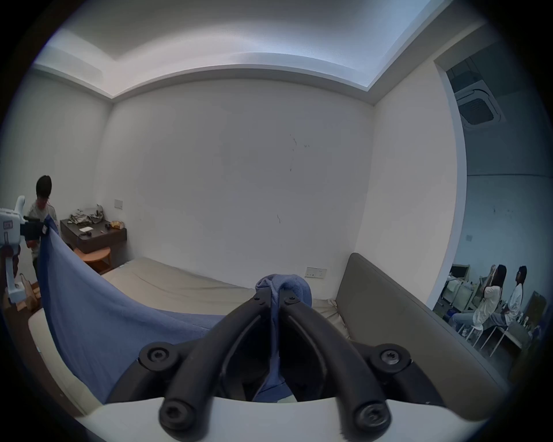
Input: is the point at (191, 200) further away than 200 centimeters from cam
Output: no
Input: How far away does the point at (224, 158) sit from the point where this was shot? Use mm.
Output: About 1214 millimeters from the camera.
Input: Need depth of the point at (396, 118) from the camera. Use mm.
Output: Somewhere near 830 millimeters.
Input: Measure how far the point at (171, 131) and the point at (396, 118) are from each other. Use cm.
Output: Somewhere around 189.9 centimeters.
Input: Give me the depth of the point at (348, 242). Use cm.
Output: I'd say 128.9 centimeters.
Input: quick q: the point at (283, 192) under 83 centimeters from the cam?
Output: no
